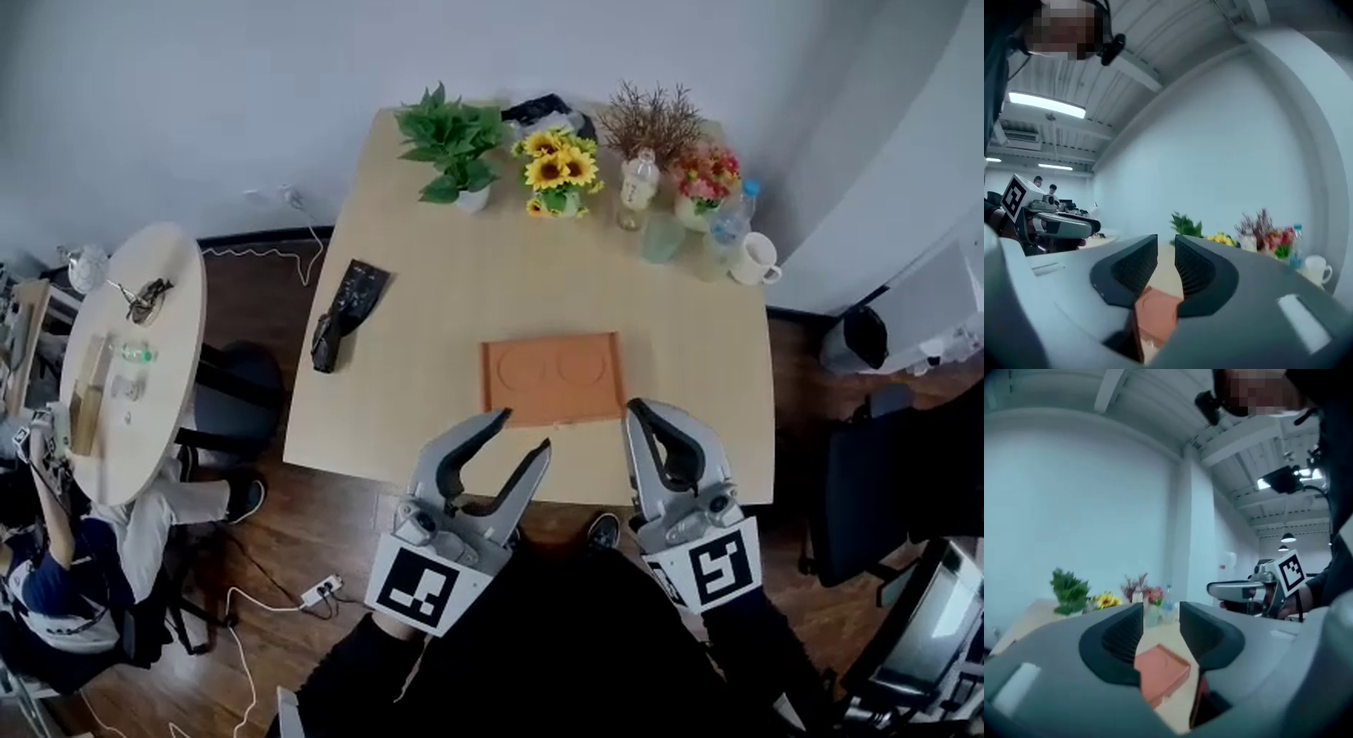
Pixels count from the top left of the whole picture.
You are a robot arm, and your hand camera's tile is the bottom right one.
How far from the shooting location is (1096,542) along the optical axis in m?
0.801

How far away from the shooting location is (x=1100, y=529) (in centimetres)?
81.8

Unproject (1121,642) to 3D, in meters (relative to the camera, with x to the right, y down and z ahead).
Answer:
(-0.031, 0.062, 0.059)

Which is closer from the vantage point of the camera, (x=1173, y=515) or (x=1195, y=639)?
(x=1195, y=639)

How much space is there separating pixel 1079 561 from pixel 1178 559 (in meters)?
0.982

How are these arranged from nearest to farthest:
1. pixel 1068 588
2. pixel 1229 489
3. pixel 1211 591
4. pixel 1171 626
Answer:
pixel 1211 591
pixel 1068 588
pixel 1171 626
pixel 1229 489

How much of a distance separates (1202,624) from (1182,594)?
1.164 metres

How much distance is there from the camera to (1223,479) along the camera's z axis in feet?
6.386

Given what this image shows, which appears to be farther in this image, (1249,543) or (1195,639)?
(1249,543)

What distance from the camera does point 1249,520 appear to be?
3382 millimetres

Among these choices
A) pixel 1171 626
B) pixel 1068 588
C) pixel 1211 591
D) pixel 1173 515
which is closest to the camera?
pixel 1211 591

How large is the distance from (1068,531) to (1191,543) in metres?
1.154

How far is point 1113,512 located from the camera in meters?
0.877

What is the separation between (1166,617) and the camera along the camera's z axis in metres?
0.635

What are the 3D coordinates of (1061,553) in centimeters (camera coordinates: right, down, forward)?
(-83.4, 0.5, 63.1)

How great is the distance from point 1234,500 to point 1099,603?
323.9 centimetres

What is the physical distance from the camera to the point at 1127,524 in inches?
37.84

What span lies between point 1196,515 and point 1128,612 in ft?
4.256

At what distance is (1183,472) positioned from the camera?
1299mm

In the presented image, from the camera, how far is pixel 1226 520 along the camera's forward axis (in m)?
2.201

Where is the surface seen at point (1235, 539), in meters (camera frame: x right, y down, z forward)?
(1.675, -0.348, 2.509)

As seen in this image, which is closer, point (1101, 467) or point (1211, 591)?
point (1211, 591)

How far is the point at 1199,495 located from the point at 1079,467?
1340mm
